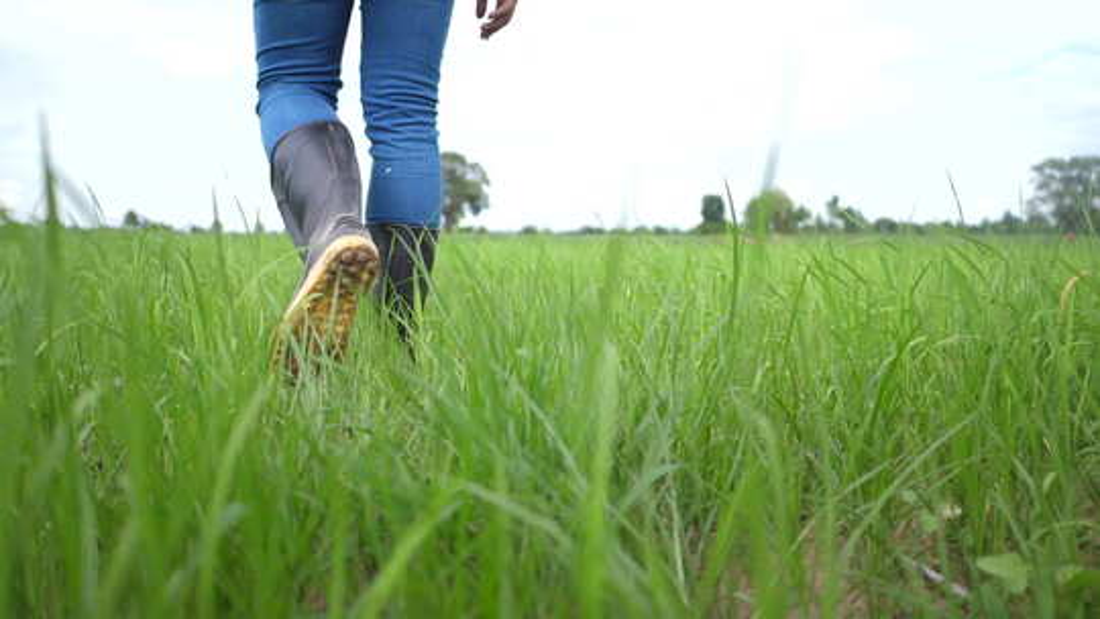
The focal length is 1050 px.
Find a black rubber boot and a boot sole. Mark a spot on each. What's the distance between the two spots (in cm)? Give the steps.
Black rubber boot: at (322, 237), depth ~ 170.7 cm
Boot sole: at (328, 302), depth ~ 164.6 cm
Gap across the image ~ 10.9 cm
Depth gap = 170.7 - 164.6 = 6.1 cm
Total distance = sqrt(gap across the image**2 + depth gap**2) = sqrt(10.9**2 + 6.1**2) = 12.5 cm
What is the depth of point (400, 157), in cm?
203.0
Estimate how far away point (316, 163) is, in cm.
185.9
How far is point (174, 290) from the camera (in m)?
1.716
